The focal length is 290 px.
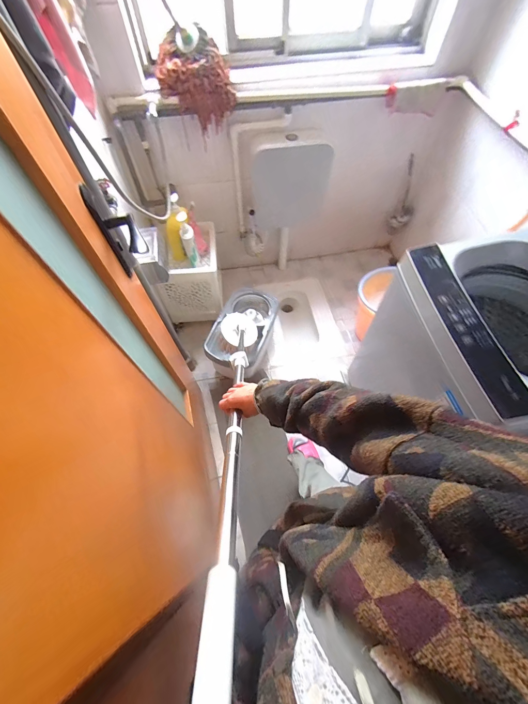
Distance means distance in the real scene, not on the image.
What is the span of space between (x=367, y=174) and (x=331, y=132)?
347mm

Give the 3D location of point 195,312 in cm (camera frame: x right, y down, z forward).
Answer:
(-40.0, -22.8, 171.8)

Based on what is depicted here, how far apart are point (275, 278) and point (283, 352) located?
1.871ft

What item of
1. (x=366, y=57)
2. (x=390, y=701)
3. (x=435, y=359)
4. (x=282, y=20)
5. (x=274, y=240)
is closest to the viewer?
(x=390, y=701)

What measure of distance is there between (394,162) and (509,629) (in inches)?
75.24

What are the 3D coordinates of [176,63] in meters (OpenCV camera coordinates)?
(-0.316, -1.041, 1.060)

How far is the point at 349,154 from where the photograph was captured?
150.1 cm

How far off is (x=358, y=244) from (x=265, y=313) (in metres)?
0.867

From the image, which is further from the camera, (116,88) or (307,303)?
(307,303)

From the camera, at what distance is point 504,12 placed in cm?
102.1

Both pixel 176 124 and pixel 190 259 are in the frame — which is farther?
pixel 190 259

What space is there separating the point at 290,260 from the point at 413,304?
135.0 centimetres

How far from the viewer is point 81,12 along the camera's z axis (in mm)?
921

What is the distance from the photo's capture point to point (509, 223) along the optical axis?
115.2 cm

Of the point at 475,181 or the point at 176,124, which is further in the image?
the point at 475,181

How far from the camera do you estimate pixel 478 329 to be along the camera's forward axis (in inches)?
27.62

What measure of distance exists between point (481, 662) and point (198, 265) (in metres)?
1.520

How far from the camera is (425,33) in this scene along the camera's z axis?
119.1 centimetres

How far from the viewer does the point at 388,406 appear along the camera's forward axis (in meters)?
0.323

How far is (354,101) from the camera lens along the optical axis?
4.166 feet

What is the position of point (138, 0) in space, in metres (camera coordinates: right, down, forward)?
(-0.424, -1.186, 0.991)

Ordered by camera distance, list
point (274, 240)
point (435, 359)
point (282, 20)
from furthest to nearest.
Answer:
point (274, 240) → point (282, 20) → point (435, 359)

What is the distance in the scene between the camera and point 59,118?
0.613 m
